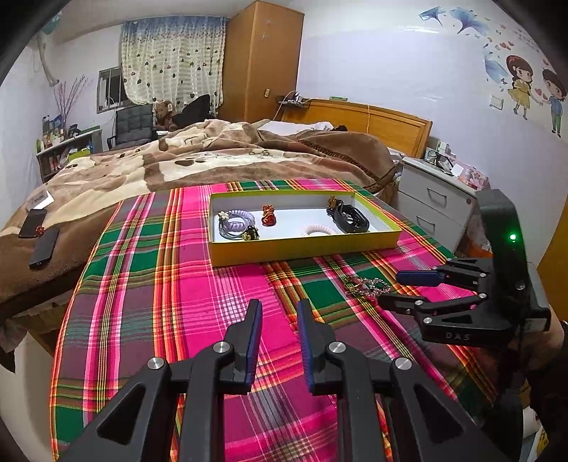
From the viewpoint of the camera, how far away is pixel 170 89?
5.785 ft

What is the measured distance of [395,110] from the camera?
1084 mm

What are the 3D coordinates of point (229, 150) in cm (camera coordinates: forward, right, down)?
(100.1, -26.1, -49.4)

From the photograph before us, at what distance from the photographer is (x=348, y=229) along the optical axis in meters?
0.33

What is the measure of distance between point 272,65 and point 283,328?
7.569 ft

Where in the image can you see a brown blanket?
(213, 156)

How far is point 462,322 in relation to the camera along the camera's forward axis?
0.378 ft

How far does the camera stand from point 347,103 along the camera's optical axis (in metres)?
1.36

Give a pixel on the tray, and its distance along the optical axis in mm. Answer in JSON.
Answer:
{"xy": [305, 245], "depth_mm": 263}

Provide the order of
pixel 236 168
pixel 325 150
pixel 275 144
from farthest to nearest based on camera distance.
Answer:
pixel 275 144 > pixel 325 150 > pixel 236 168

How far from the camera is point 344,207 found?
0.37 meters

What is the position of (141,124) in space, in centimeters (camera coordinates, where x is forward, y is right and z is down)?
(171.8, -151.3, -134.6)

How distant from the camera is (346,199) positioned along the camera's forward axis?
0.42 meters

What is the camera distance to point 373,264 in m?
0.28

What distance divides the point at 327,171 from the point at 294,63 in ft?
5.83

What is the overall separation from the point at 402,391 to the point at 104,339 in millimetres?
229

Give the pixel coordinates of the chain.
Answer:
(367, 286)

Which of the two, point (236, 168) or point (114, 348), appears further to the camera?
point (236, 168)

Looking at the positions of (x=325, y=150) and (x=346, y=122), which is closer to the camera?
(x=325, y=150)

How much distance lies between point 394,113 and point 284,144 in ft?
2.59
